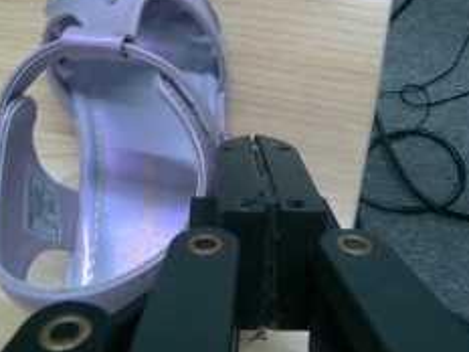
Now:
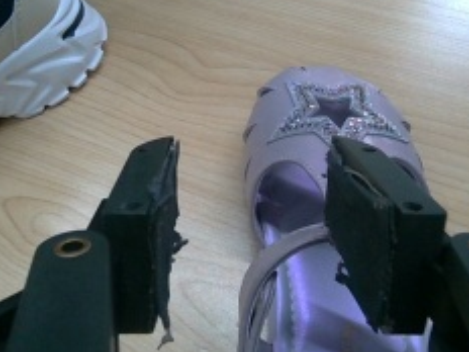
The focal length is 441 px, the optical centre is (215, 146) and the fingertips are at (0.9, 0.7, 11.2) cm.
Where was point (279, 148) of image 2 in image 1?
[60, 7]
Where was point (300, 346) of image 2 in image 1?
[106, 192]
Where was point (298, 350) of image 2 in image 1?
[104, 195]
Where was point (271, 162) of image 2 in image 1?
[52, 20]
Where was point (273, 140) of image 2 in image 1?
[56, 2]
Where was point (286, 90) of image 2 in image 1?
out of view
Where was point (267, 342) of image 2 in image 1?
[74, 190]
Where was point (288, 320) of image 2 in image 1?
[94, 169]
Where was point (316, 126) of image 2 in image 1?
out of view
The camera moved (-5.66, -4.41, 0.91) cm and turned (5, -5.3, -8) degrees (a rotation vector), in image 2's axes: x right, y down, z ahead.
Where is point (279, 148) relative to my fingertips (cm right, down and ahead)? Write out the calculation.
In image 1: (60, 7)
Lens distortion: small
With the camera's turn undone = (60, 7) rotated by (-5, 5.3, 8) degrees = (125, 35)
Disparity in x = 125 - 279 = -154 px
Pixels from centre = 125 - 215 = -90 px
Depth = (focal length · move right - pixels from centre · move ahead) / disparity = (441 · (-5.66) - (-90) · 0.91) / (-154) = (-2496.06 - (-81.9)) / (-154) = -2414.16 / (-154) = 15.7 cm
Right of the camera = (x - centre x) · depth / focal length = (279 - 215) · 15.7 / 441 = 2.3 cm
Down from the camera = (y - centre y) · depth / focal length = (148 - 146) · 15.7 / 441 = 0.1 cm
Offset = (right, down, depth) - fingertips = (2.3, 0.1, 15.7) - (0.9, 0.7, 11.2) = (1.4, -0.6, 4.5) cm
Between the fingers? no
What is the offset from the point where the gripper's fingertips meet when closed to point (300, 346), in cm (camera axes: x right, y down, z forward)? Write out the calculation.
In image 1: (106, 192)
Lens distortion: small
With the camera's turn undone = (106, 192) rotated by (-5, 5.3, 8) degrees = (139, 217)
Disparity in x = 139 - 300 = -161 px
Pixels from centre = 139 - 215 = -76 px
Depth = (focal length · move right - pixels from centre · move ahead) / disparity = (441 · (-5.66) - (-76) · 0.91) / (-161) = (-2496.06 - (-69.16)) / (-161) = -2426.9 / (-161) = 15.1 cm
Right of the camera = (x - centre x) · depth / focal length = (300 - 215) · 15.1 / 441 = 2.9 cm
Down from the camera = (y - centre y) · depth / focal length = (346 - 146) · 15.1 / 441 = 6.8 cm
Offset = (right, down, depth) - fingertips = (2.9, 6.8, 15.1) - (0.9, 0.7, 11.2) = (2.0, 6.1, 3.9) cm
Between the fingers? no
